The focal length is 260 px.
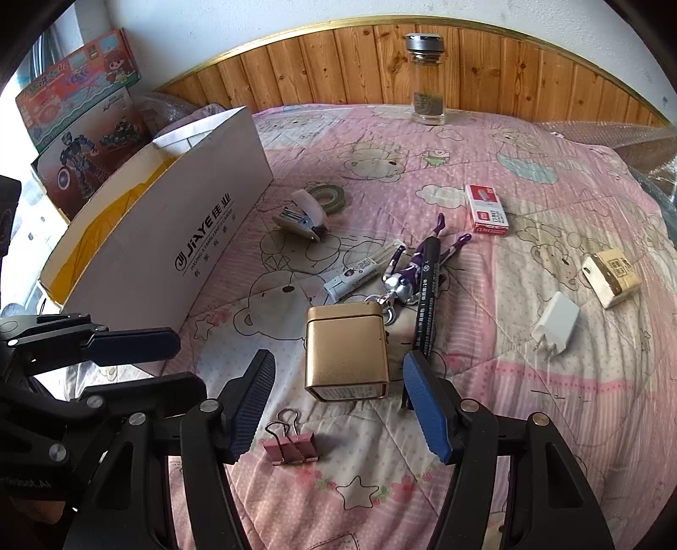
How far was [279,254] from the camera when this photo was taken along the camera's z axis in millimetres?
256

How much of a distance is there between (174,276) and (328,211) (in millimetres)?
173

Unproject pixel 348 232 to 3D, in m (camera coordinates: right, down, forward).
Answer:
(0.010, -0.054, 0.257)

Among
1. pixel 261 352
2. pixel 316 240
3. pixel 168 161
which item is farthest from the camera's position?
pixel 168 161

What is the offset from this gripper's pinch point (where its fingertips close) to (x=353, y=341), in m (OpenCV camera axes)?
(0.007, -0.006, 0.015)

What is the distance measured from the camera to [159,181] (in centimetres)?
16.7

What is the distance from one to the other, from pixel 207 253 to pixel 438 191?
0.27 m

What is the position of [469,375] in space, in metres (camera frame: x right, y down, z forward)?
(0.092, 0.062, 0.157)

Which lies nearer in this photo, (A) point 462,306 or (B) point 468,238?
(A) point 462,306

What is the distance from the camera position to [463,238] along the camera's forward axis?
222 mm

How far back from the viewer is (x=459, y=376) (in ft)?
0.52

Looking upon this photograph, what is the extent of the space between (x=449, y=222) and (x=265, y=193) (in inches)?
9.44

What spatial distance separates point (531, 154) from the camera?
1.018 feet

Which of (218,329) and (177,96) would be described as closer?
(218,329)

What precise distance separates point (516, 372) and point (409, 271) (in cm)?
11.6

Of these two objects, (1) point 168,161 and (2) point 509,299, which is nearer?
(2) point 509,299

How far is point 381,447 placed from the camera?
0.466 ft

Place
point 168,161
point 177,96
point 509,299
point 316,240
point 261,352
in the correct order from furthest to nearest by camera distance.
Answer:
1. point 177,96
2. point 168,161
3. point 316,240
4. point 509,299
5. point 261,352

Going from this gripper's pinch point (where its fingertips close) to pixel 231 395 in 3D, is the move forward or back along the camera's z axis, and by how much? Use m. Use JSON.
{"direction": "back", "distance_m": 0.048}

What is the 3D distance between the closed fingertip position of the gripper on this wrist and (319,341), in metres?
0.02

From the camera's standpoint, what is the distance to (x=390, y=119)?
42.9 cm

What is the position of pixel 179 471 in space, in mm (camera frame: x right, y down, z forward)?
(-128, 149, 140)

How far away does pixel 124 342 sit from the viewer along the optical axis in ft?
0.33

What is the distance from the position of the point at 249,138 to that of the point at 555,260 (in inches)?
14.78

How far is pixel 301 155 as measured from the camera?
0.38 m

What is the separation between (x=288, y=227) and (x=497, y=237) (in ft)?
0.70

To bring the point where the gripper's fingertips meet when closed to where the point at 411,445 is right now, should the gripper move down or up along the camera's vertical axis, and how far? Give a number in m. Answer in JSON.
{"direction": "down", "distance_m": 0.065}
